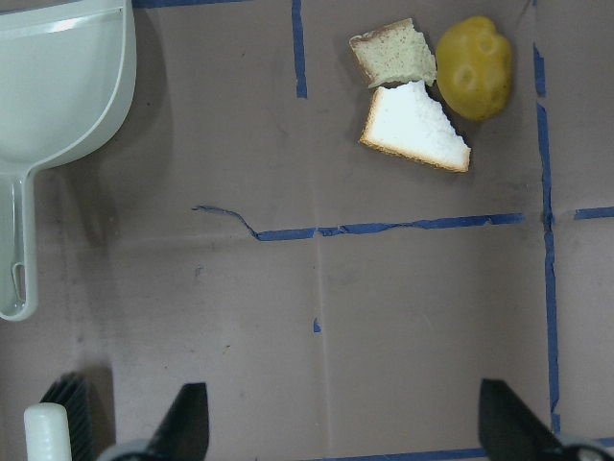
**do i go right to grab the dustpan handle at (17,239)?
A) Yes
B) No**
B

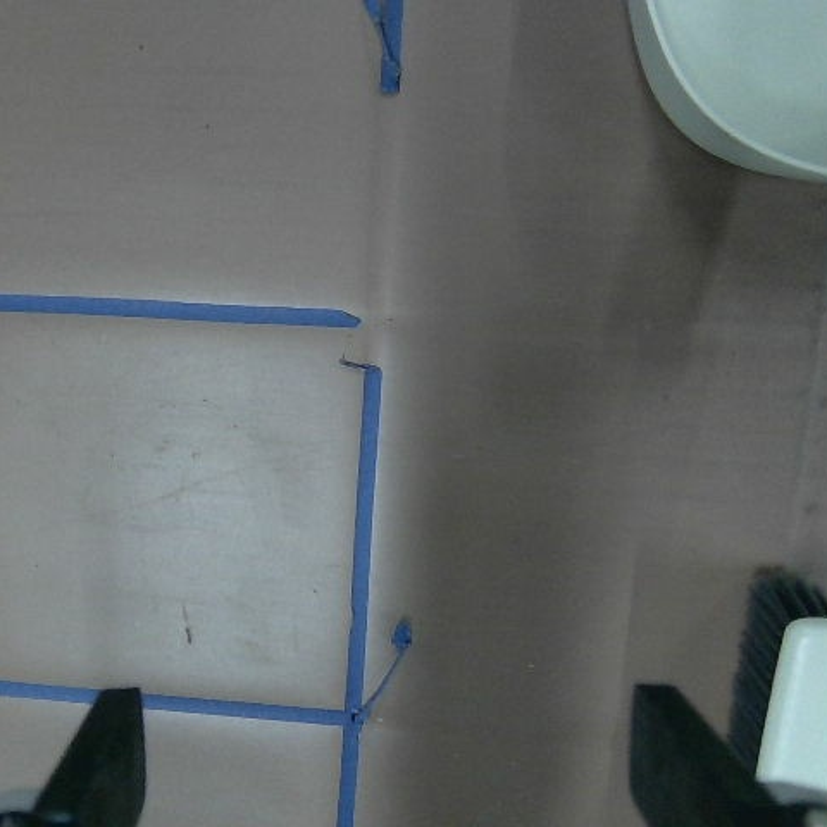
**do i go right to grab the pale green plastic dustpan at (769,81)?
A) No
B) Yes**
B

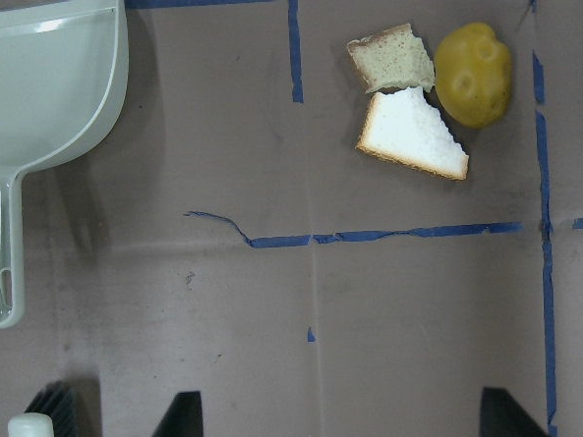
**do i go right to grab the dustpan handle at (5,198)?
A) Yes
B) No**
B

